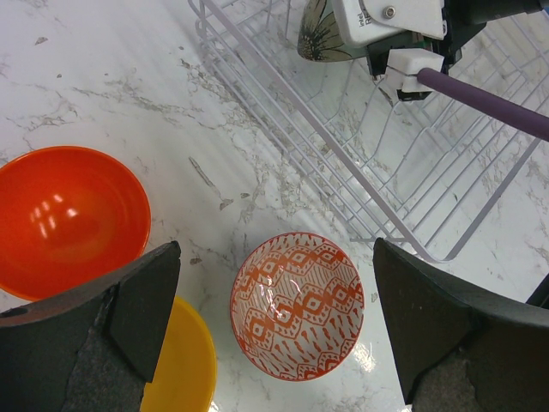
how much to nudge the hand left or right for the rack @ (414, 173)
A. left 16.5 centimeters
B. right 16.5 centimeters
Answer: B
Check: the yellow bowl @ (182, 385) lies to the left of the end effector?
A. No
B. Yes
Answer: B
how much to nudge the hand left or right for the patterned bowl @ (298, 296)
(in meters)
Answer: right 0.020 meters
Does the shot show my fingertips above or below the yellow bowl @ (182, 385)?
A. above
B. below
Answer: A
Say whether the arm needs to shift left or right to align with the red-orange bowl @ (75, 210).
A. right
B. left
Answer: B
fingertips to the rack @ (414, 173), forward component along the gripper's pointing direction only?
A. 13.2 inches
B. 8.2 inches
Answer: B
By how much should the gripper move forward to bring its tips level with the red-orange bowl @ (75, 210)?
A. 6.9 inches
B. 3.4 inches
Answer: B
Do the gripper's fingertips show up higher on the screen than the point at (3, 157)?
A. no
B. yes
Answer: A
